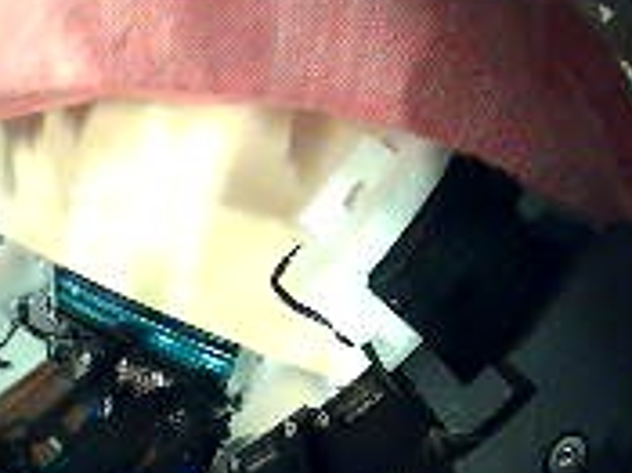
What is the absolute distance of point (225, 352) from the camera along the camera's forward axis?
314 mm

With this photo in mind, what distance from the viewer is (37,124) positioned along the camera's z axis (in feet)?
0.622

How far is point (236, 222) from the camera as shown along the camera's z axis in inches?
8.91

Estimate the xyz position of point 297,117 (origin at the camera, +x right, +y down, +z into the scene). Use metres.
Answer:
(-0.009, -0.091, 0.207)

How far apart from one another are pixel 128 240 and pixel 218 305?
0.116 meters

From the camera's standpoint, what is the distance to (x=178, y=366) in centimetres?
32.7

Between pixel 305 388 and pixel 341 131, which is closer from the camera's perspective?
pixel 341 131

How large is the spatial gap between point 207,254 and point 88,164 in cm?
16.1

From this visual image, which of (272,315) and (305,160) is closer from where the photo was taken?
(305,160)

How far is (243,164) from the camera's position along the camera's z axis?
214 millimetres

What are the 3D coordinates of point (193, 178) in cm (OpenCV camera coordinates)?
(-10.1, -5.2, 21.5)

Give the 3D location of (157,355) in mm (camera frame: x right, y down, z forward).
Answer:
(-217, 176, 322)

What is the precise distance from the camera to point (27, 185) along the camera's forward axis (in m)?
0.207

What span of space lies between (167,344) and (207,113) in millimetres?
301

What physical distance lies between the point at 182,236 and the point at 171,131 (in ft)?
0.316

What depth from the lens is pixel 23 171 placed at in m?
0.202

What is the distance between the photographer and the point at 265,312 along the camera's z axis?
248 mm

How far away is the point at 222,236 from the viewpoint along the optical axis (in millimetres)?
229

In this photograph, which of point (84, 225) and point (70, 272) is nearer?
point (84, 225)

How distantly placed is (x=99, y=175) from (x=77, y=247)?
3.85 inches

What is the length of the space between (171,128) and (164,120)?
0.033 ft
